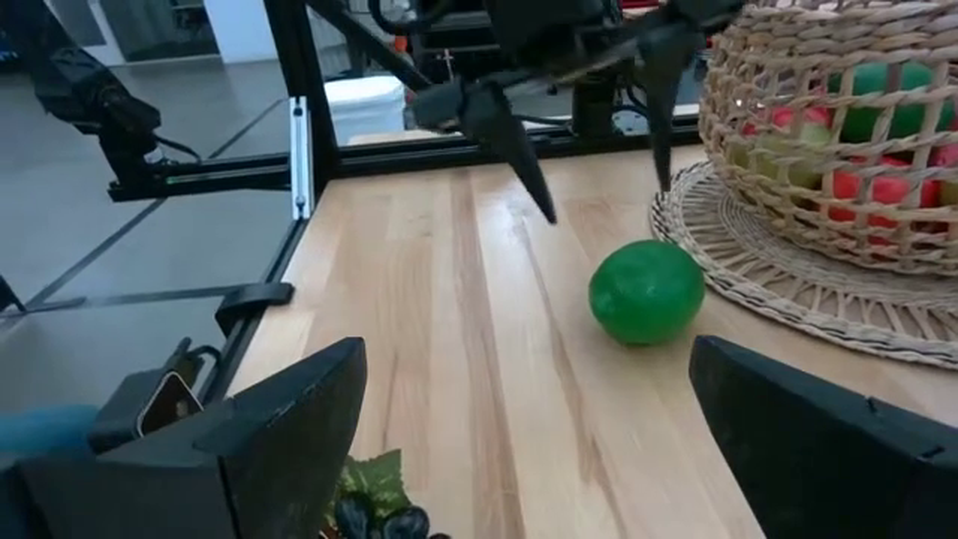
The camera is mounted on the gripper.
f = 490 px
The side of the image the big bumpy green lime near (x=647, y=285) must move toward to reach the basket near (x=830, y=125) is the right.
Toward the basket near (x=830, y=125), the big bumpy green lime near (x=647, y=285) must move in the image in this vertical direction: up.
